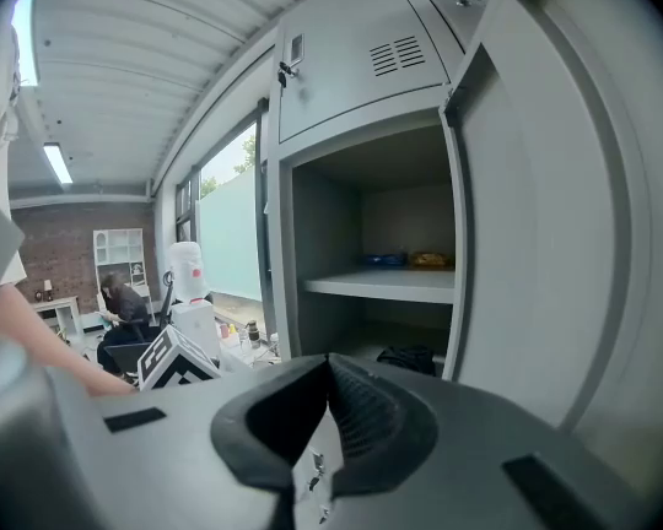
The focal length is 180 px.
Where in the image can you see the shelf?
[365, 284]

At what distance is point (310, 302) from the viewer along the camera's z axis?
348 millimetres

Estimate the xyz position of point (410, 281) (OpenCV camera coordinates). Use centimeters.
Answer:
(12.6, 2.6, 28.1)

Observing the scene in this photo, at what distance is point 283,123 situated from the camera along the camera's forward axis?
0.862 feet

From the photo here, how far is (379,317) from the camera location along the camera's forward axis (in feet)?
2.08

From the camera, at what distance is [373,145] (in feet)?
0.80

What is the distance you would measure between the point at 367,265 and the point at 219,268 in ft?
6.59

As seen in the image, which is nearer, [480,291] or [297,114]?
[480,291]

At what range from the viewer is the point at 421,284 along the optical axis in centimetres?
26.0

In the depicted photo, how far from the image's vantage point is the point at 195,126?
1490mm

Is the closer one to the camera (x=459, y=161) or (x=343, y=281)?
(x=459, y=161)

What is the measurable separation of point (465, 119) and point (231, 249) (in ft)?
6.54

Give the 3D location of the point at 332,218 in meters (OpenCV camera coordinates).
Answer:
(0.001, -0.105, 0.414)

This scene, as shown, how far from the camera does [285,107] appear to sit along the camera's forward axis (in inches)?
10.16

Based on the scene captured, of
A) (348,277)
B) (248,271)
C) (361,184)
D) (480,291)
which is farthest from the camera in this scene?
(248,271)

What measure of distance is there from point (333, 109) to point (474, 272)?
26.5cm

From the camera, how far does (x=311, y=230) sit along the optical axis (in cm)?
34.3

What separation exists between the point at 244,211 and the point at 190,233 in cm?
142.3
